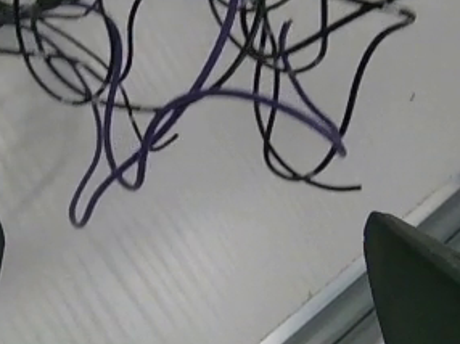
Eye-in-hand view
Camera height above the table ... 23 cm.
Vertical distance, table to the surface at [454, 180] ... 0 cm.
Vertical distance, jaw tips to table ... 9 cm.
